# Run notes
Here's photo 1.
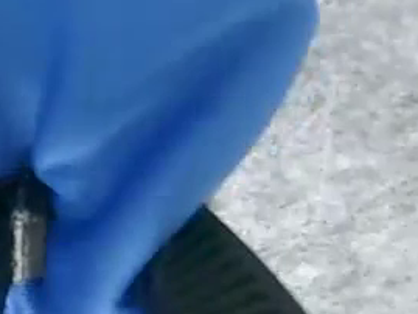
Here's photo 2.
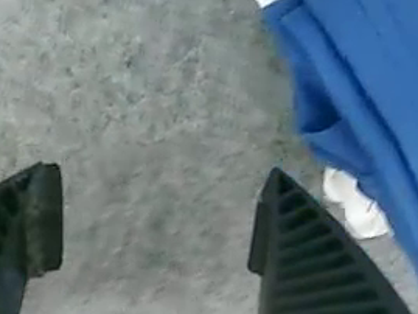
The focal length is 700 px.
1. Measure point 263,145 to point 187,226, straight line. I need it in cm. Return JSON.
{"answer_cm": 4}
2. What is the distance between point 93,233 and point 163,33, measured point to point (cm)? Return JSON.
{"answer_cm": 8}
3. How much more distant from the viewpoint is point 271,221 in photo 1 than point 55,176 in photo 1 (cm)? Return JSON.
{"answer_cm": 3}
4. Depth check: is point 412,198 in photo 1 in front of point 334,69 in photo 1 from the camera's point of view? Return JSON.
{"answer": false}
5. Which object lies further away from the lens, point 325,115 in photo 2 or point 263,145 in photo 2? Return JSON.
{"answer": "point 263,145 in photo 2"}
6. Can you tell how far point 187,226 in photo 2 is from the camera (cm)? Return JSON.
{"answer_cm": 26}
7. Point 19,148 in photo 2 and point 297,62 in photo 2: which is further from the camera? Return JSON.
{"answer": "point 19,148 in photo 2"}
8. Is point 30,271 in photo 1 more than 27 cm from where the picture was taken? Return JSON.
{"answer": false}
